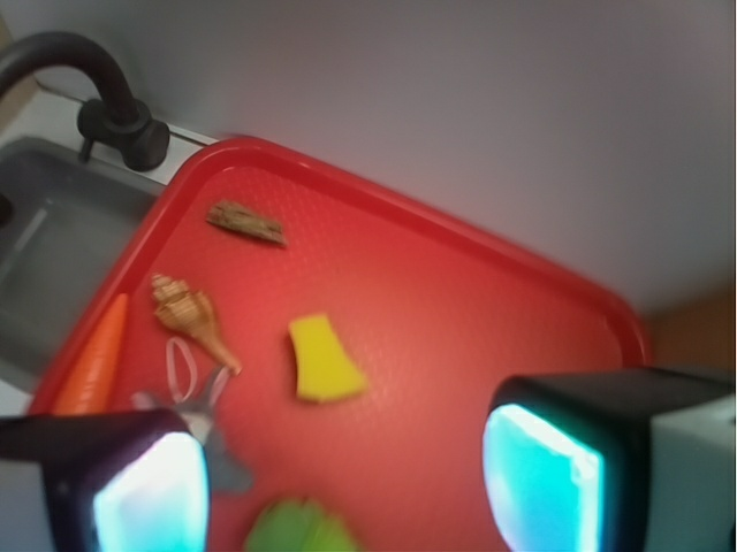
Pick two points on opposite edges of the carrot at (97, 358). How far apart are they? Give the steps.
True span ≈ 2.5 cm
Edge pixels: (81, 349), (116, 368)
Apparent span = √((116 - 81)² + (368 - 349)²) = 40 px
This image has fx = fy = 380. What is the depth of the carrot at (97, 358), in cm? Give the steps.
Distance from the camera = focal length × true span / apparent span = 380 × 2.5 / 40 = 23.8 cm
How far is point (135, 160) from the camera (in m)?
0.287
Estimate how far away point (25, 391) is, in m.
0.235
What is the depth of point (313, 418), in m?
0.252
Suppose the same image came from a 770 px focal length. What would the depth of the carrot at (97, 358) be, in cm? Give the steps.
Distance from the camera = focal length × true span / apparent span = 770 × 2.5 / 40 = 48.1 cm
